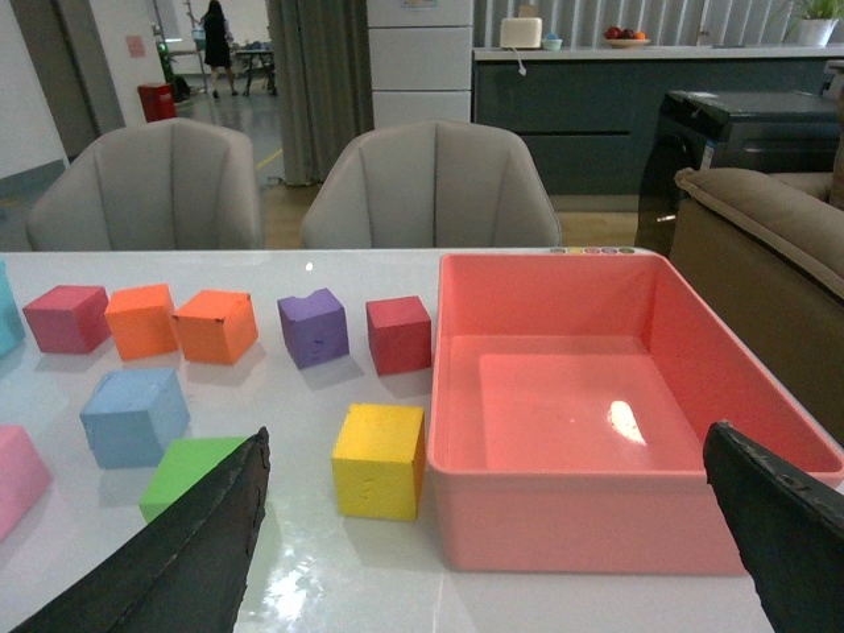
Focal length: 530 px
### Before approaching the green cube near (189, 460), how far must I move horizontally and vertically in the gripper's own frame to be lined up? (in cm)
17.4cm to the left; 19.9cm down

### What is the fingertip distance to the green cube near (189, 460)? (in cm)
~32.8cm

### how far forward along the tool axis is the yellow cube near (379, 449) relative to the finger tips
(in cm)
~20.7cm

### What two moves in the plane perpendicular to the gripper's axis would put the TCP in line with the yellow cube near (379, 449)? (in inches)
1.6in to the left; 7.8in down

